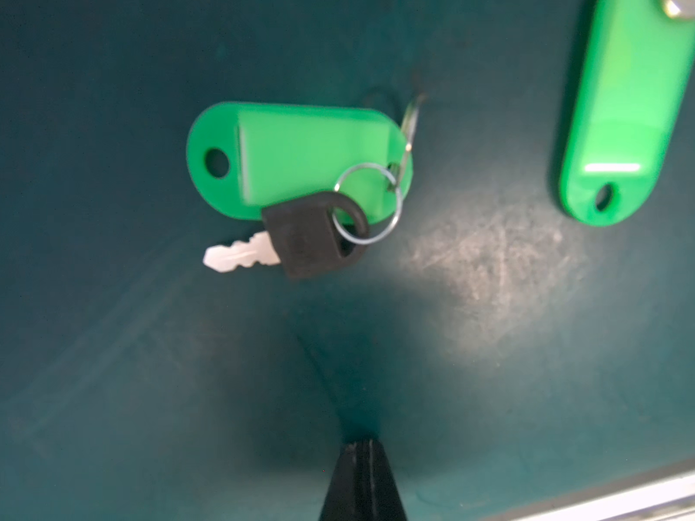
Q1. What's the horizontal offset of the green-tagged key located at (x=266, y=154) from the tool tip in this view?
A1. Estimate: 2.0 cm left.

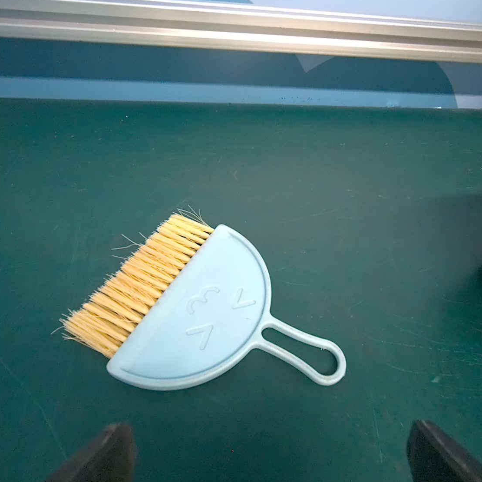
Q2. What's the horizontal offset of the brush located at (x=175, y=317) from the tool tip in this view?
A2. Estimate: 5.6 cm left.

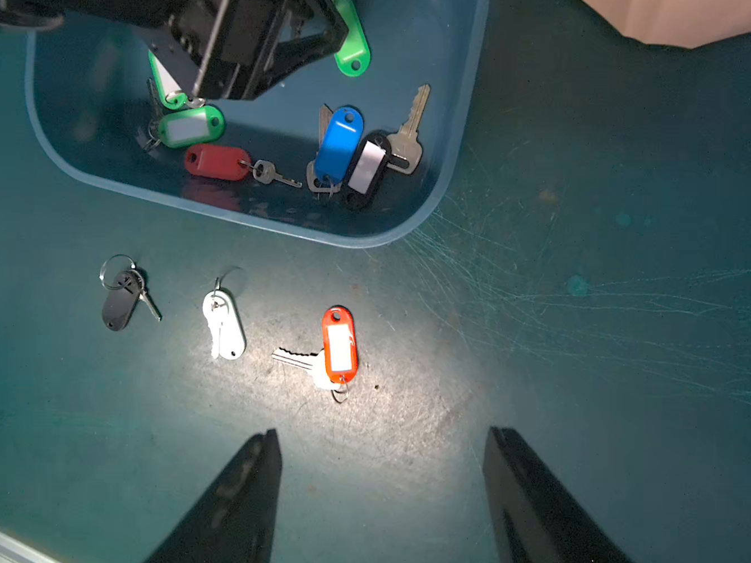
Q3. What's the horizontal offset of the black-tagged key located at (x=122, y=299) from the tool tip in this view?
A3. Estimate: 19.8 cm left.

